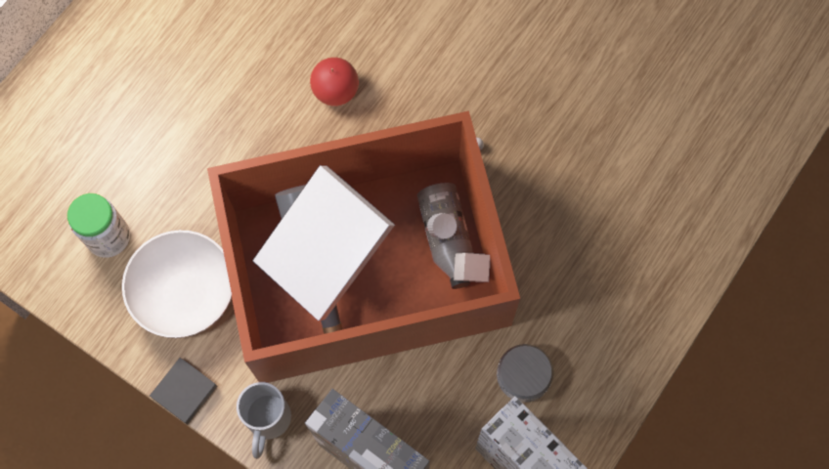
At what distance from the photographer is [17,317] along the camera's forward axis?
2.549 meters

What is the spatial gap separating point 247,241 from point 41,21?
0.525 m

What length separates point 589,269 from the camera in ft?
6.055

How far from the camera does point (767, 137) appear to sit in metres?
1.914

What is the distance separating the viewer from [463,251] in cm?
179.3

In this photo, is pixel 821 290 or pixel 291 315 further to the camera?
pixel 821 290

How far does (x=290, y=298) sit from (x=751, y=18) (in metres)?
0.914

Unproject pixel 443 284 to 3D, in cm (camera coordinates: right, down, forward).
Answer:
(4.6, 8.0, 183.6)

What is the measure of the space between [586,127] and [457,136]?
25.3 centimetres

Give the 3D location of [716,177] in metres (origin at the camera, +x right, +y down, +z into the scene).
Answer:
(0.491, -0.093, 1.892)

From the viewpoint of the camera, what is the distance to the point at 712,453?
244.9 cm

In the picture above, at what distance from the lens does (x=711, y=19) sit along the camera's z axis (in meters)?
1.981

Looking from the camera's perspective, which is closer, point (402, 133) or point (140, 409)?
point (402, 133)

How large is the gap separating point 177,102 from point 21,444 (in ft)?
3.130

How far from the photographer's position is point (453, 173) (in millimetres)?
1894

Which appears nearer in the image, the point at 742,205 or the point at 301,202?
the point at 301,202

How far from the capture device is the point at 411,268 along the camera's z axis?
1844 mm
